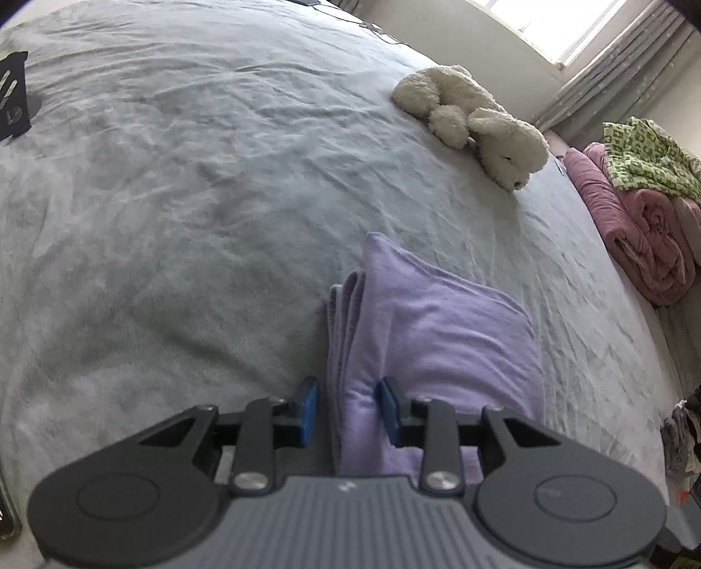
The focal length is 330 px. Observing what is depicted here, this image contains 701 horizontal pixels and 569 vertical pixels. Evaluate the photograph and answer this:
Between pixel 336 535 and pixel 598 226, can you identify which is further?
pixel 598 226

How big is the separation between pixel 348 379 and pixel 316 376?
0.066ft

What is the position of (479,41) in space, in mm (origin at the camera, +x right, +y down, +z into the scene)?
(904, -1816, 1533)

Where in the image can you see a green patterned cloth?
(643, 153)

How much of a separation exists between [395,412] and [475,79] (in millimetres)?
2471

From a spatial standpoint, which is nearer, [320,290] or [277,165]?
[320,290]

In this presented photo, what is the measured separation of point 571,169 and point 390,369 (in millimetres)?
1397

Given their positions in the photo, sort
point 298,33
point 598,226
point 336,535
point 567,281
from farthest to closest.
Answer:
point 598,226 → point 298,33 → point 567,281 → point 336,535

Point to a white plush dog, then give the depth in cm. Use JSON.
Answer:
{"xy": [473, 117], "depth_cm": 42.1}

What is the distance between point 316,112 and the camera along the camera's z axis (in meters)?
0.303

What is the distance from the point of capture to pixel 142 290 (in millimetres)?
138

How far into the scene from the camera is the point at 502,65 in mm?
1600

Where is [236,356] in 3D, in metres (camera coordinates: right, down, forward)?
(-0.052, 0.023, 0.148)

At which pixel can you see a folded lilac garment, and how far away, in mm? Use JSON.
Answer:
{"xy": [437, 327], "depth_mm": 179}

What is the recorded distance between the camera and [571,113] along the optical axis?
1544mm

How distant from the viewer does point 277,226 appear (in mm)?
196

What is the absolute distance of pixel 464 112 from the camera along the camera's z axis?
0.431 meters

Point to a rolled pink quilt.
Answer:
(635,244)

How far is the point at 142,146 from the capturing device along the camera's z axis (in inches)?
7.13

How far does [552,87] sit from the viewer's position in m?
1.561

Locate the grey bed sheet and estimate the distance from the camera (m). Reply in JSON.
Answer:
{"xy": [174, 196], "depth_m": 0.172}

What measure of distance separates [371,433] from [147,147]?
0.772 ft
